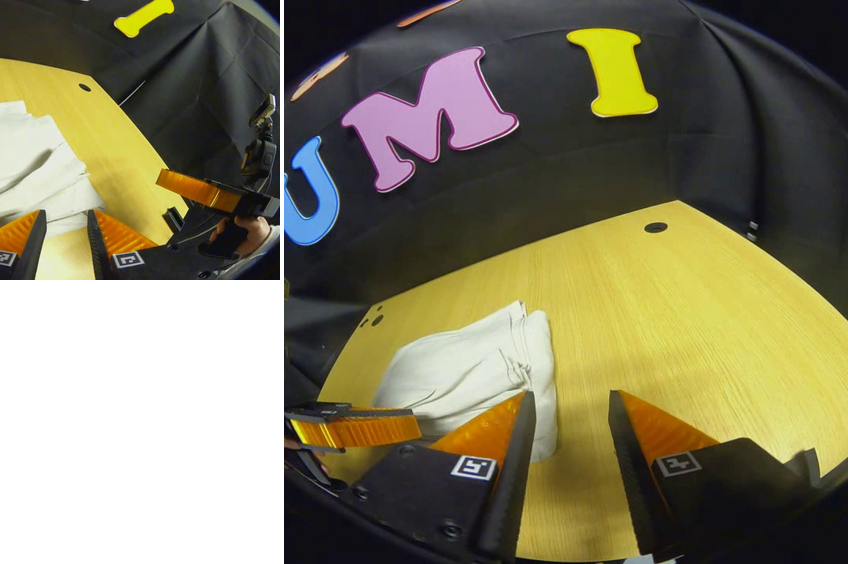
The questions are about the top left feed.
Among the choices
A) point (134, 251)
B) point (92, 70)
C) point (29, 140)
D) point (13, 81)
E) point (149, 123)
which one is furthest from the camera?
point (149, 123)

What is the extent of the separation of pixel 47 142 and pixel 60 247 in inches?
8.33

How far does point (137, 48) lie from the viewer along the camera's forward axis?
0.66m

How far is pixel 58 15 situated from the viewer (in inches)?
11.97

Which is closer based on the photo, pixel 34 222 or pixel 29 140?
pixel 34 222

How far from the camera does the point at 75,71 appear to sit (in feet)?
2.01

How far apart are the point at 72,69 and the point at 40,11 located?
330mm

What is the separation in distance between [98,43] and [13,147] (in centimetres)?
51.9

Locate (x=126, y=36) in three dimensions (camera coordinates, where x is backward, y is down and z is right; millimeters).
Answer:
(-550, -454, -4)

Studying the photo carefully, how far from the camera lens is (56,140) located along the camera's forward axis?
0.29m

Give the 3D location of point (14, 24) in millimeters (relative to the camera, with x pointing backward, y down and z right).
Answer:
(-247, -361, -278)

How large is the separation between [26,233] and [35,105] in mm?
353

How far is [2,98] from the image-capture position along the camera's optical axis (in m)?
0.26

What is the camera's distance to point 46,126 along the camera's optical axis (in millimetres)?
297

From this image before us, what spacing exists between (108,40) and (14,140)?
1.746 ft

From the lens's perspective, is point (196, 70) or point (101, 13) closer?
point (101, 13)

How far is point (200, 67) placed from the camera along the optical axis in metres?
0.83

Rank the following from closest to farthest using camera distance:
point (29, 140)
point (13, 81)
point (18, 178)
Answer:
point (18, 178) → point (29, 140) → point (13, 81)

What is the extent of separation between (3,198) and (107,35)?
62.3 cm

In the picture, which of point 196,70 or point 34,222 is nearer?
point 34,222

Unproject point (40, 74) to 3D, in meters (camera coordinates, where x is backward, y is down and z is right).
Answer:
(-0.430, -0.250, -0.302)

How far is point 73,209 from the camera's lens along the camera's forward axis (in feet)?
0.72

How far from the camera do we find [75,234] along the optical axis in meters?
0.20
